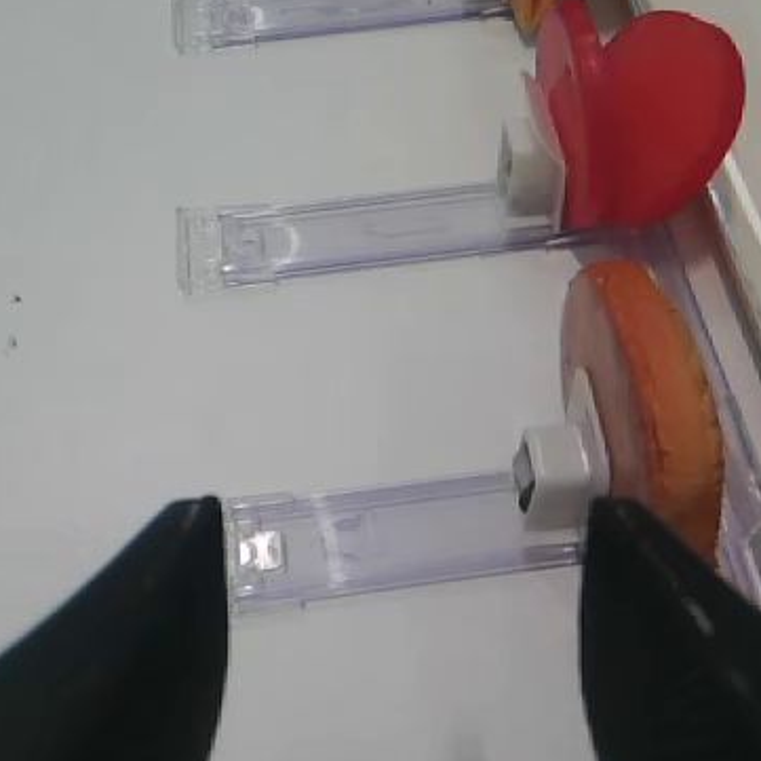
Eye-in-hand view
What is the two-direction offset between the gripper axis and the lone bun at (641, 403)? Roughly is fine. right 2 in / down 2 in
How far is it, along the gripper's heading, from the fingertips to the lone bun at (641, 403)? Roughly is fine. 5 in
